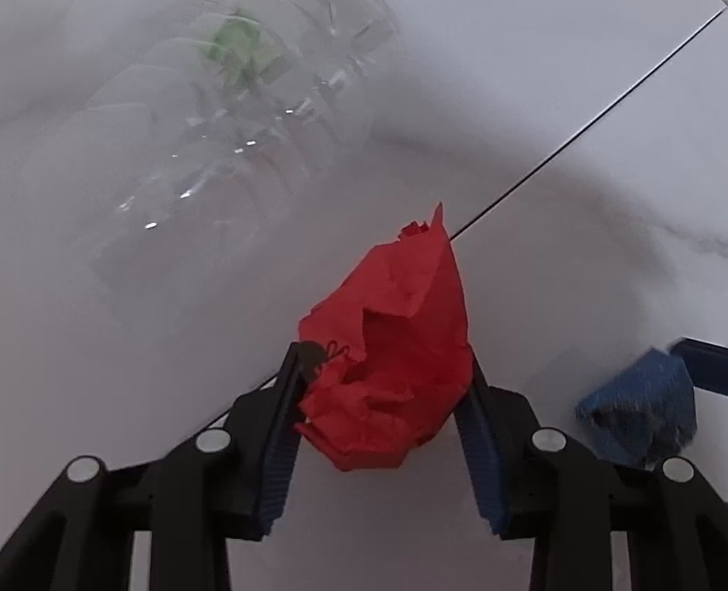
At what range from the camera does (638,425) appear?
10.9 centimetres

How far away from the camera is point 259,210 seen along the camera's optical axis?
0.502 feet

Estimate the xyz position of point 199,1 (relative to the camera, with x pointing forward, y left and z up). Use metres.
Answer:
(0.182, 0.089, 0.152)

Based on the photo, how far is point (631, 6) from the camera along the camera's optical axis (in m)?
0.209

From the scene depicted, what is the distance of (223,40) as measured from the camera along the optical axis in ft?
0.573

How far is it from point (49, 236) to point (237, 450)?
0.445 ft

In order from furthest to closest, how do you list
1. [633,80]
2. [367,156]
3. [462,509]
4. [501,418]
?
[633,80], [367,156], [462,509], [501,418]

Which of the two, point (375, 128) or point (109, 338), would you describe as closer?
point (109, 338)

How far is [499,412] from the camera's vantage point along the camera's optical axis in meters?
0.081

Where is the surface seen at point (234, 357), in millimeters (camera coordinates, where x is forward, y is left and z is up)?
(140, 42, -21)

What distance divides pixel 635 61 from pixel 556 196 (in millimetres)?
124

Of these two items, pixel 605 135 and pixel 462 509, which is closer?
pixel 462 509

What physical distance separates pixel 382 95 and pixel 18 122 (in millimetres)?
183

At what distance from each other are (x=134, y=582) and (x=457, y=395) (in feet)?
0.431

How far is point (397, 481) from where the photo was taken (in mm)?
133

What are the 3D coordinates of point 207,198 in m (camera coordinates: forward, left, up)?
(0.153, 0.058, 0.035)

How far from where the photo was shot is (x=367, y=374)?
8.3 cm

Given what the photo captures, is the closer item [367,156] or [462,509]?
[462,509]

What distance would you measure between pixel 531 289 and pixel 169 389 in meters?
0.131

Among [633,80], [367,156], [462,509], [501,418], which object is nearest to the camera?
[501,418]

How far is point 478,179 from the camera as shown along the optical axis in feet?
0.530

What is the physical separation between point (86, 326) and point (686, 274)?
245mm

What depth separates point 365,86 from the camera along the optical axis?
170 mm
